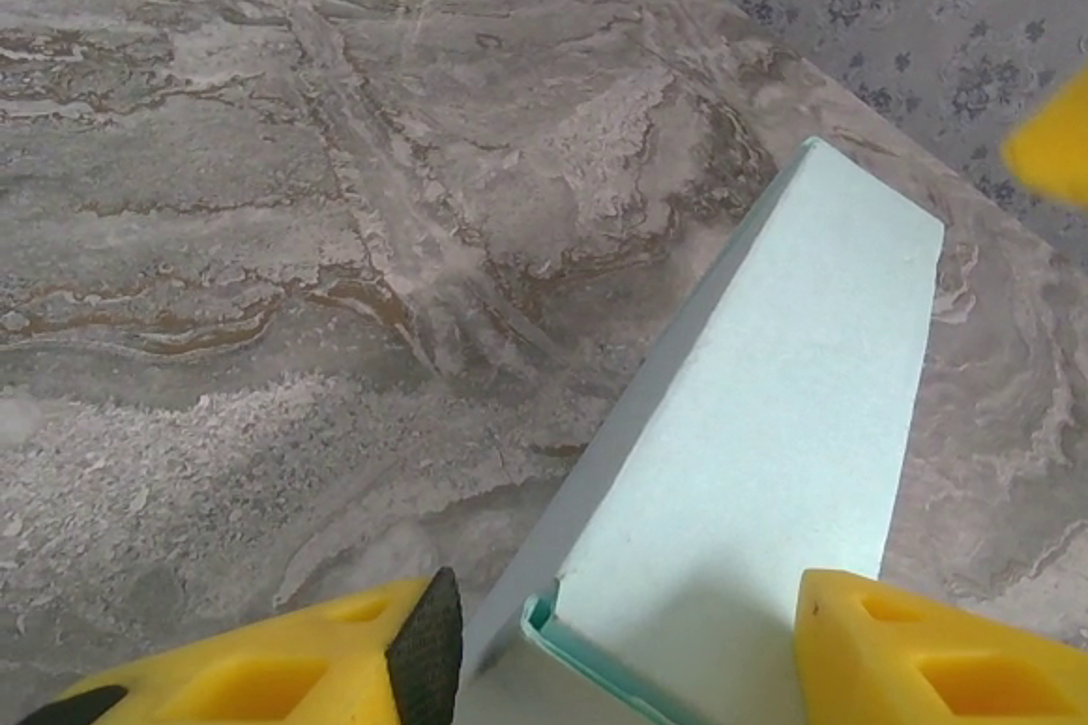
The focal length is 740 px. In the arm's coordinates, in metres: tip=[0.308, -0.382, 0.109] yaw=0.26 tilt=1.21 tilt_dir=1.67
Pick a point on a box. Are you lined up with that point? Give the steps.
Box: pixel (787, 416)
Going straight down, the gripper lands at: (618, 618)
Gap right in the picture ~ 0.027 m
Gap up in the picture ~ 0.036 m
Picture right, in the arm's axes = (cos(yaw), sin(yaw)) = (cos(0.26), sin(0.26)) = (0.966, 0.257)
Picture up, in the arm's axes = (-sin(yaw), cos(yaw)) = (-0.257, 0.966)
Move = gap right * picture right + gap up * picture up = 0.027 * (0.966, 0.257) + 0.036 * (-0.257, 0.966) = (0.017, 0.042) m
Target = tip + move = (0.308, -0.382) + (0.017, 0.042) = (0.325, -0.340) m
Distance to move = sqrt(0.017**2 + 0.042**2) = 0.045 m
Lined up (within 0.02 m)? 0.045 >= 0.02, so no
